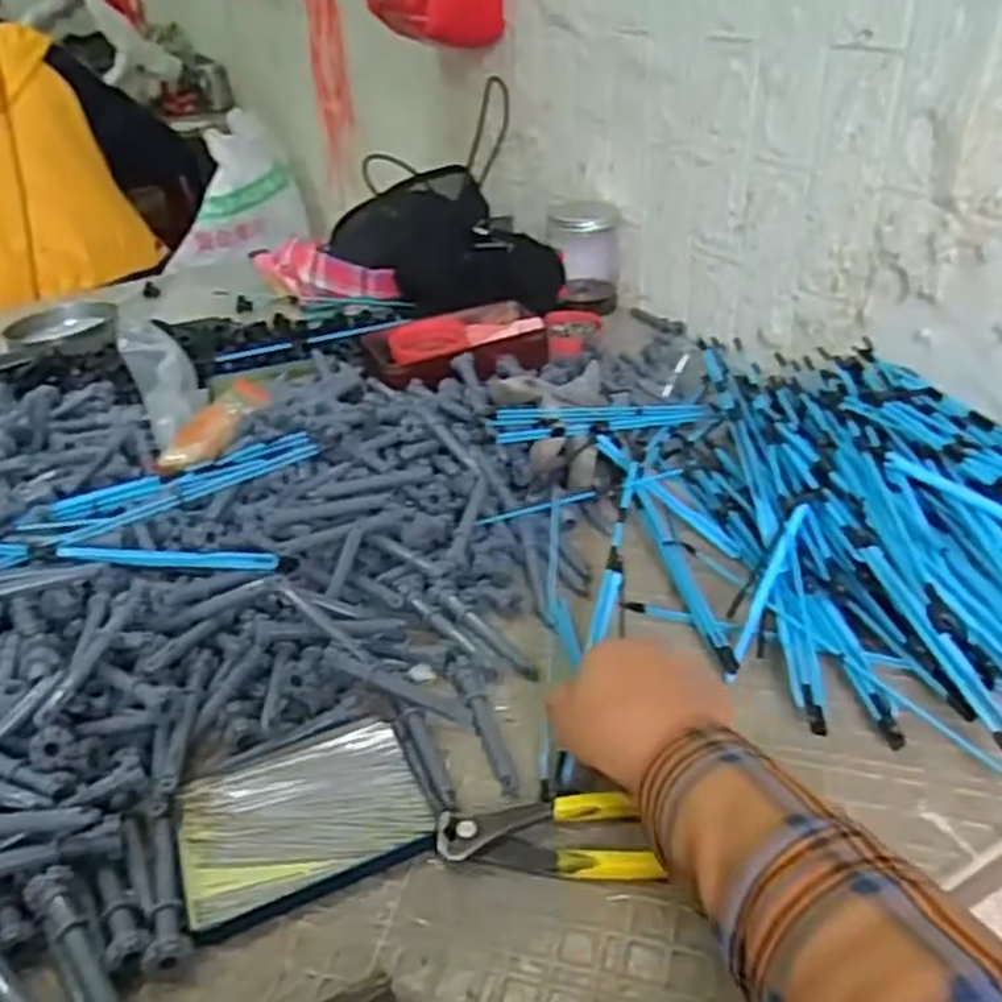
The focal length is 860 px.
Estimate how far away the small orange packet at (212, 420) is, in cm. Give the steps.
Edge pixels: (164, 475), (258, 381)
Real size ≈ 11.2 cm
Size in pixels = √((258 - 164)² + (475 - 381)²) = 133 px
Depth = focal length × real size / size in pixels = 860 × 11.2 / 133 = 72.4 cm
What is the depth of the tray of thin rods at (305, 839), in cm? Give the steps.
Edge pixels: (179, 868), (415, 776)
Real size ≈ 13.7 cm
Size in pixels = √((415 - 179)² + (868 - 776)²) = 253 px
Depth = focal length × real size / size in pixels = 860 × 13.7 / 253 = 46.6 cm
